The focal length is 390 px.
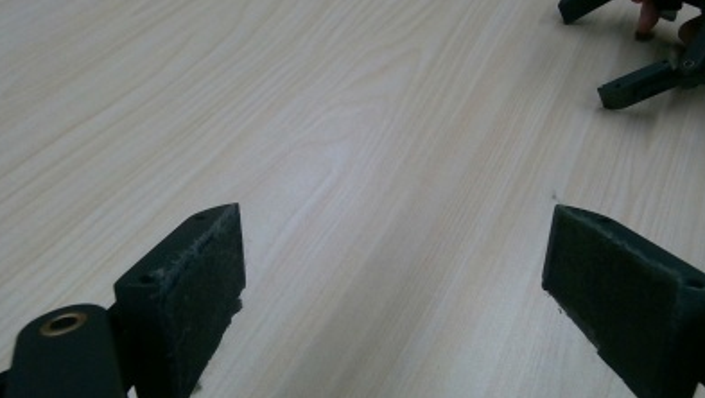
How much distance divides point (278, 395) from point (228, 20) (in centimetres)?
25.5

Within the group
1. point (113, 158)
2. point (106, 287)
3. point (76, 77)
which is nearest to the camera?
point (106, 287)

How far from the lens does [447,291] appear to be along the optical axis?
19.6 centimetres

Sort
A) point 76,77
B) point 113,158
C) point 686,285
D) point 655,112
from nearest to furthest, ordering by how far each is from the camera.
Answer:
point 686,285 < point 113,158 < point 76,77 < point 655,112

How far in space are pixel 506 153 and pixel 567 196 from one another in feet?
0.145

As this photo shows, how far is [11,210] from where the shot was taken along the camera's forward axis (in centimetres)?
20.1

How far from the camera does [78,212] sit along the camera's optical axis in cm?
20.2

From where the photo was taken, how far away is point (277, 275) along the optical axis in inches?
7.61

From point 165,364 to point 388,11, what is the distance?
306mm

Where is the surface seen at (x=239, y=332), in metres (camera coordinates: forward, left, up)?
(0.179, 0.052, -0.061)

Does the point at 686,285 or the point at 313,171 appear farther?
the point at 313,171

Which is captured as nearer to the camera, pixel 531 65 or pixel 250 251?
pixel 250 251

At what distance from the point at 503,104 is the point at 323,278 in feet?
0.568

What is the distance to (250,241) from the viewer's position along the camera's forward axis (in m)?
0.201

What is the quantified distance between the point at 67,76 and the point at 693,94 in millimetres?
441

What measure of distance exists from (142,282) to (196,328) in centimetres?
1.5

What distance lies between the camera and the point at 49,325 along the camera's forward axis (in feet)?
0.203

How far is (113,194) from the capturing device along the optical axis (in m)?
0.209

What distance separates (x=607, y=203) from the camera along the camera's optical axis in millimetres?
231

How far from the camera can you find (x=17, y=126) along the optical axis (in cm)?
22.7

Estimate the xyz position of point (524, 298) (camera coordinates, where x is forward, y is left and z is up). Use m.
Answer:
(0.197, -0.088, -0.051)

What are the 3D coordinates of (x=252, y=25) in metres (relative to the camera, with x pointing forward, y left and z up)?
(0.287, 0.074, 0.127)

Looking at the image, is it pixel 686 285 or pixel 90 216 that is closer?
pixel 686 285
